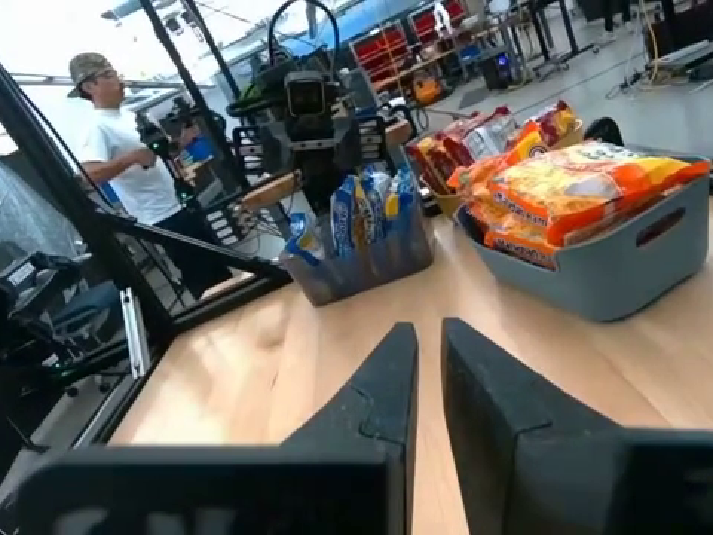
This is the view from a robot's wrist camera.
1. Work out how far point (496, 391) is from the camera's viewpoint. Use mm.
That's 72 mm.
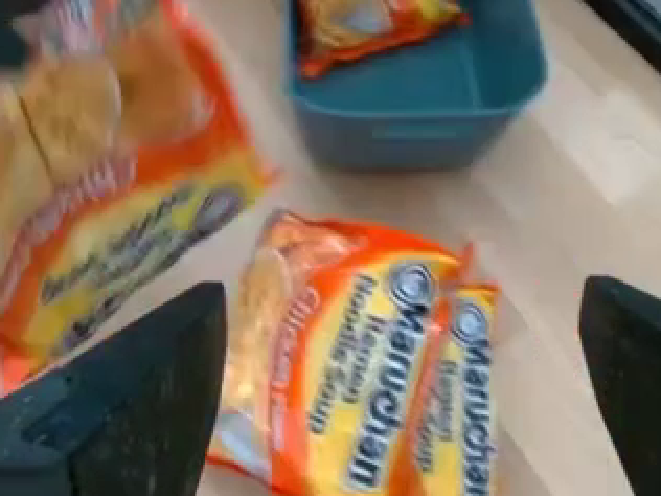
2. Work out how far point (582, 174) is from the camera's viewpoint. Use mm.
That's 427 mm.
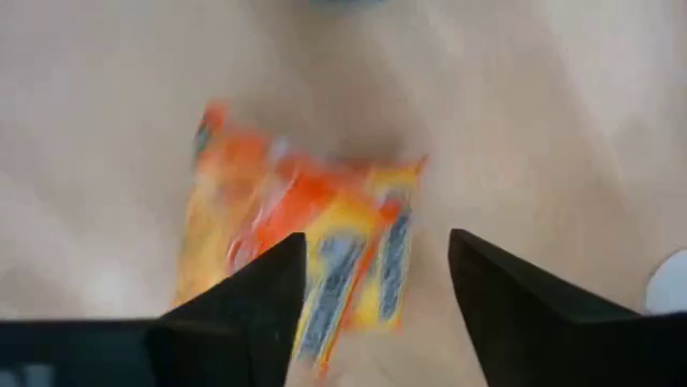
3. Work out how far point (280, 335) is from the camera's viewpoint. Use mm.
That's 79 mm.
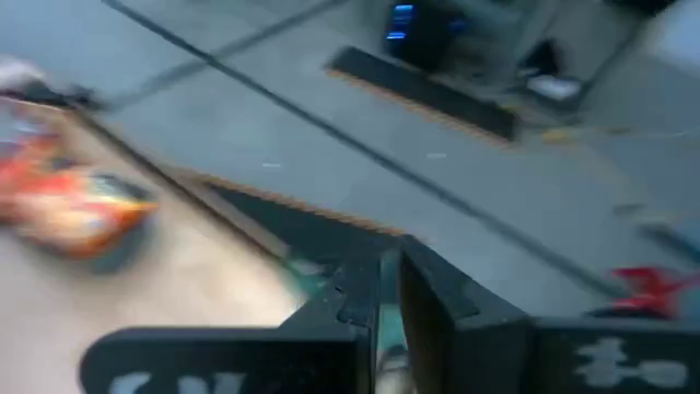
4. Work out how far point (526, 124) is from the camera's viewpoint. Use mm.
That's 2758 mm.
